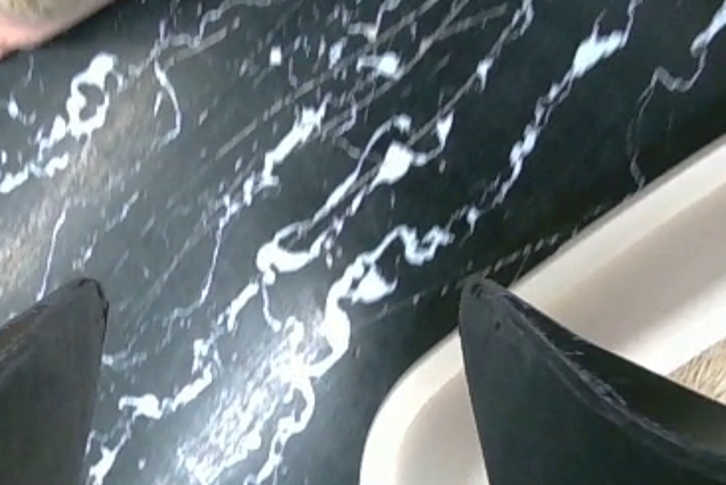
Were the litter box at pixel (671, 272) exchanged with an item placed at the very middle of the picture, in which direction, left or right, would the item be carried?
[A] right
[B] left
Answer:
[A] right
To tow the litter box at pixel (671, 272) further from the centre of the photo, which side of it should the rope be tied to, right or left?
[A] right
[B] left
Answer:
[A] right
